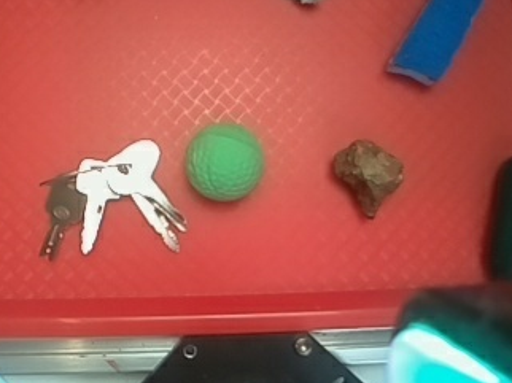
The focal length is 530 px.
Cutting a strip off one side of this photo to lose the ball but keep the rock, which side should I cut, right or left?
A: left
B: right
A
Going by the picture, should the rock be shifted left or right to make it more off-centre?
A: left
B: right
B
